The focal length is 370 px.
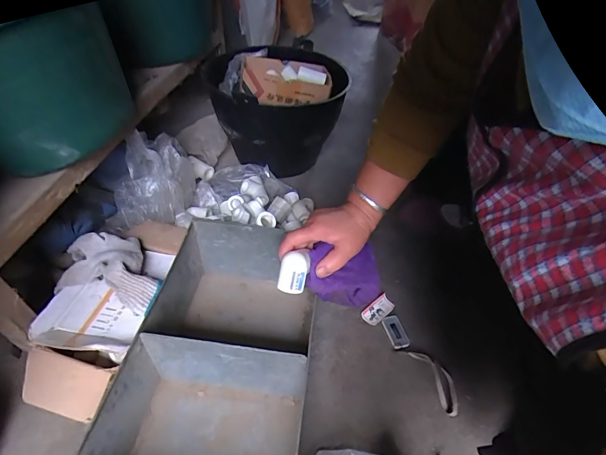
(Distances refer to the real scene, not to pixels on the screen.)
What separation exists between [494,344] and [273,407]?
1.128 feet

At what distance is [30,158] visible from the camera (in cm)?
44.1

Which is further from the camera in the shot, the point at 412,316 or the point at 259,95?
the point at 259,95

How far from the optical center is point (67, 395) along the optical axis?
412mm

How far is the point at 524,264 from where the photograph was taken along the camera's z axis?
216mm

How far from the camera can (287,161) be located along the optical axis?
0.768 metres

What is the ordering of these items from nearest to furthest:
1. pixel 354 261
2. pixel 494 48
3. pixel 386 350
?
pixel 494 48 < pixel 354 261 < pixel 386 350

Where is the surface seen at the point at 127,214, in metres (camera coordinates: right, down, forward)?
(-0.311, -0.023, 0.648)

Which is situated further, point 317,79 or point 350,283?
point 317,79

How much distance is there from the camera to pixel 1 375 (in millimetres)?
502

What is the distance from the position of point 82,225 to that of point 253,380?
1.272ft

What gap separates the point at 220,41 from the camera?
32.91 inches

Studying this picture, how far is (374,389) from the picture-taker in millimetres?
514

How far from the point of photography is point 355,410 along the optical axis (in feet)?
1.626

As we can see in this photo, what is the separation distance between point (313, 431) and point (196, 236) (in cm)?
32.2

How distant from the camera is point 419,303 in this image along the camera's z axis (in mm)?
616

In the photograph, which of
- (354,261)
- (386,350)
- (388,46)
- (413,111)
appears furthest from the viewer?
(388,46)

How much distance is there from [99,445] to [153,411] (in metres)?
0.100

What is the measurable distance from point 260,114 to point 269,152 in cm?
11.4

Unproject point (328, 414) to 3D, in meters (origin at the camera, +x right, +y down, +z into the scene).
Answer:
(0.035, 0.250, 0.489)

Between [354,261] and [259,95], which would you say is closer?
[354,261]

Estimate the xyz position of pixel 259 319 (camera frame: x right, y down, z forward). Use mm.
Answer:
(-69, 146, 582)

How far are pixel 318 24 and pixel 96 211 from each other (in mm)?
1028
